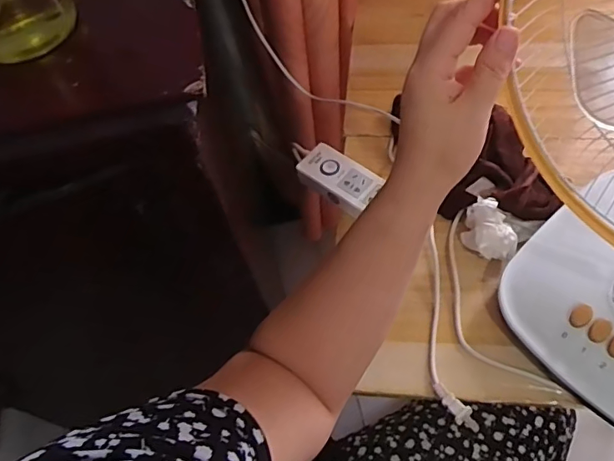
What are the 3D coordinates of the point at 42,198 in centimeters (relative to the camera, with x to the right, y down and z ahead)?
(-22.2, -2.7, 44.0)

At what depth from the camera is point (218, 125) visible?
958 mm

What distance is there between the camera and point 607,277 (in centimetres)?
48.6

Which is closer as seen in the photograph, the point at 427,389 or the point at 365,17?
the point at 427,389

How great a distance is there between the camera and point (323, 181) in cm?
63.9

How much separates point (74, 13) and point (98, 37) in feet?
0.07

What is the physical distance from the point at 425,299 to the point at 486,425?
0.15m

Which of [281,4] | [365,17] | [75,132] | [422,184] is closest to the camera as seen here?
[422,184]

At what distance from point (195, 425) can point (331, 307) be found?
0.401 ft

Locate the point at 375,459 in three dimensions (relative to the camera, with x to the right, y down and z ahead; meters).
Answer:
(0.077, 0.254, 0.551)

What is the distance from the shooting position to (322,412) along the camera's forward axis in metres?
0.40

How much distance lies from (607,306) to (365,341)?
0.867ft

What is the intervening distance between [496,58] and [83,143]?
289 millimetres

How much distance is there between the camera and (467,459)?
0.54 metres

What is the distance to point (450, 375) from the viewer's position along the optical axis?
0.52 metres

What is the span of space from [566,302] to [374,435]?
0.863ft

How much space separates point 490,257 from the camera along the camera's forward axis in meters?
0.56

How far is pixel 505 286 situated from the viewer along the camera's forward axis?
51.9 centimetres

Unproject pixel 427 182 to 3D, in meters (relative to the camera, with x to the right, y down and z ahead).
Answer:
(0.079, -0.031, 0.323)

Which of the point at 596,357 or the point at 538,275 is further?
the point at 538,275

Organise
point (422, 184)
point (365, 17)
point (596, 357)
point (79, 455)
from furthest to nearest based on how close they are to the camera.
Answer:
1. point (365, 17)
2. point (596, 357)
3. point (422, 184)
4. point (79, 455)

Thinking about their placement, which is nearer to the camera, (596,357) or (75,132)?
(75,132)

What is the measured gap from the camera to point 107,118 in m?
0.35
